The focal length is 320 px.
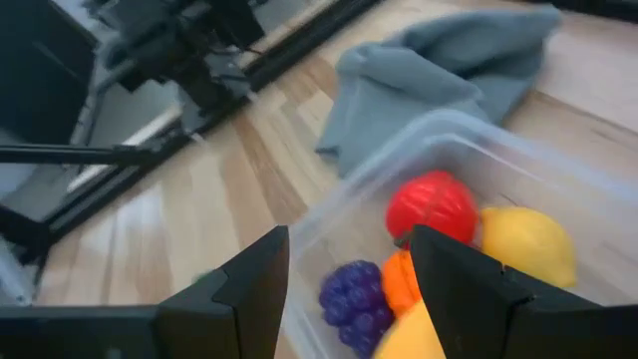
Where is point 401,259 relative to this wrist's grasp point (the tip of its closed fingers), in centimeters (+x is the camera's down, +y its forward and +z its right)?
(2.8, 8.2, 3.7)

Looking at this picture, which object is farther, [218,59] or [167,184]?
[218,59]

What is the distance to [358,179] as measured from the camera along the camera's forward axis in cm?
22.2

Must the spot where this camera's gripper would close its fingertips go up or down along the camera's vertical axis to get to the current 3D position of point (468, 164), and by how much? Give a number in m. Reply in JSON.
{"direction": "up", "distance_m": 0.030}

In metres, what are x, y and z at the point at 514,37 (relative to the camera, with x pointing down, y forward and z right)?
(-0.116, 0.258, 0.157)

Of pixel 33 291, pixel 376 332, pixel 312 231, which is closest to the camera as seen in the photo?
pixel 376 332

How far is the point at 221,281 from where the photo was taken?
6.7cm

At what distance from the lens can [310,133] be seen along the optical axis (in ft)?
1.276

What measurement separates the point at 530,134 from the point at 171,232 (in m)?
0.393

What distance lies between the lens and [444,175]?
0.716ft

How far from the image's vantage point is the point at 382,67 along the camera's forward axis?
0.288m

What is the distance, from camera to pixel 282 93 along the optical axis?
477mm

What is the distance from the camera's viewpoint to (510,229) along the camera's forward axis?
0.182 metres

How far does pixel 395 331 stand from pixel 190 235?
289 mm

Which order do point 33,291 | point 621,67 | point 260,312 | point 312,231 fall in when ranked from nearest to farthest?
point 260,312
point 312,231
point 621,67
point 33,291

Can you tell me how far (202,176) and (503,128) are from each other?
361mm

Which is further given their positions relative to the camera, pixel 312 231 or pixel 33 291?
pixel 33 291

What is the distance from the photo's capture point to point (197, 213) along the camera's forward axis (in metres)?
0.397

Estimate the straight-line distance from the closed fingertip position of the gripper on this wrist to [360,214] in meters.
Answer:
0.125

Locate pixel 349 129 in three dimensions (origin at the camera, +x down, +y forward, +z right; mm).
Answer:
(-45, 281, 25)

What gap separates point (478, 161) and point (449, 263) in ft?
0.499

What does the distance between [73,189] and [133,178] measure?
6.43 inches

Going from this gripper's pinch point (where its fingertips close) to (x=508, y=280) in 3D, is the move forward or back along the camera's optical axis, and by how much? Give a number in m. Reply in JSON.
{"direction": "back", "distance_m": 0.043}

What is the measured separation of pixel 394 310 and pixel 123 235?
1.351 feet

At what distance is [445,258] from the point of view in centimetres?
8.1

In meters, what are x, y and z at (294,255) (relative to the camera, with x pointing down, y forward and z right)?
(0.050, 0.219, -0.017)

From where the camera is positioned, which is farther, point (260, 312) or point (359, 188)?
point (359, 188)
